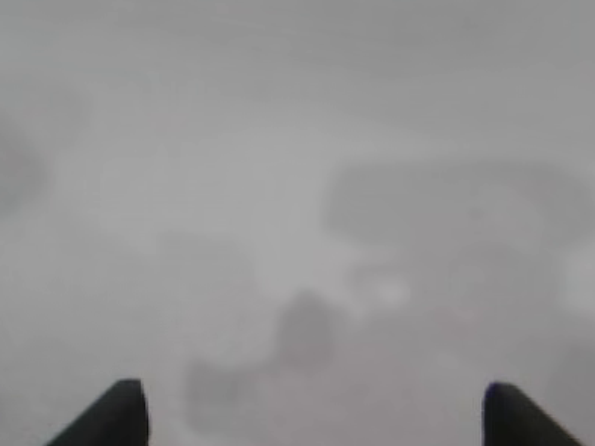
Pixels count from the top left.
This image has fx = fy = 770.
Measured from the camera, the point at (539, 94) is 28 centimeters away.
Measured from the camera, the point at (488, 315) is 27 centimeters away.
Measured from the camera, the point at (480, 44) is 28 centimeters away.
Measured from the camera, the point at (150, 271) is 30 centimeters away.
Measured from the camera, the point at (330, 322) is 28 centimeters away.
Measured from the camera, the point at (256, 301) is 29 centimeters away.
